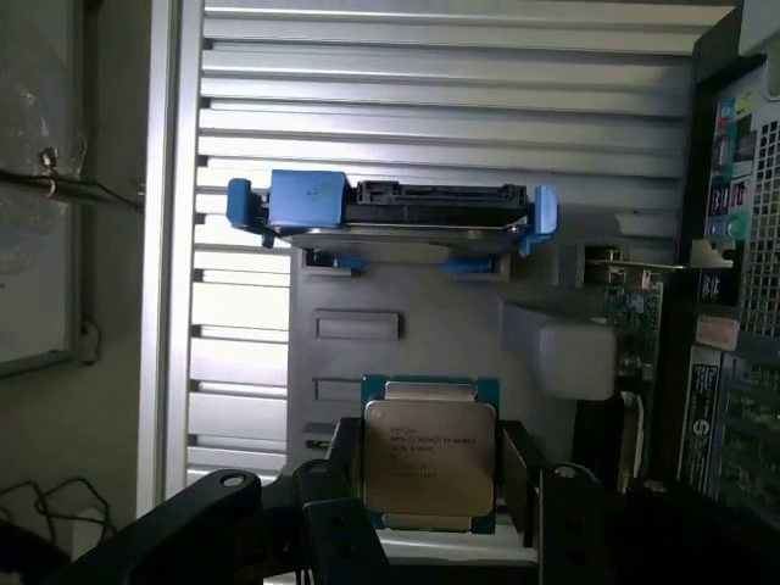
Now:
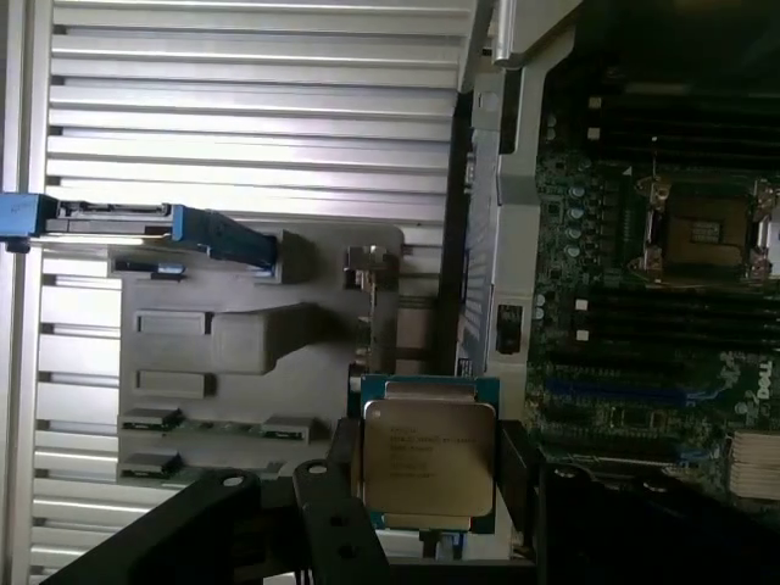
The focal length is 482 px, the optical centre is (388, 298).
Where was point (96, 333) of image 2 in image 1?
[257, 337]
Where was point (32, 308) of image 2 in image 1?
[182, 309]
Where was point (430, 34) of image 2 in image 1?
out of view
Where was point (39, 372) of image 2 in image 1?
[190, 380]
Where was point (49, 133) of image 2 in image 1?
[200, 106]
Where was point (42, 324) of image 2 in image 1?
[192, 327]
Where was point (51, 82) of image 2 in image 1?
[204, 47]
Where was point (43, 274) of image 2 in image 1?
[193, 269]
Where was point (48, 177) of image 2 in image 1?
[198, 157]
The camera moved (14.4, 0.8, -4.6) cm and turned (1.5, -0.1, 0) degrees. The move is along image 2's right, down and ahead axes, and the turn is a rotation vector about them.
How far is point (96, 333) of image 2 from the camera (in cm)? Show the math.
Same point in image 1: (257, 337)
Lens distortion: small
With the camera's turn undone = (257, 337) rotated by (-1.5, 0.1, 0) degrees = (258, 350)
Disparity in x = 258 - 96 = 162 px
Pixels from centre = 258 - 388 = -130 px
Depth = (focal length · move right - pixels from centre · move ahead) / disparity = (482 · 14.4 - (-130) · (-4.6)) / 162 = (6940.8 - 598) / 162 = 6342.8 / 162 = 39.2 cm
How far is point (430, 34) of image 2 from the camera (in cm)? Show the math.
Same point in image 1: out of view, so can't triangulate
Depth by eye ≈ 35.6 cm
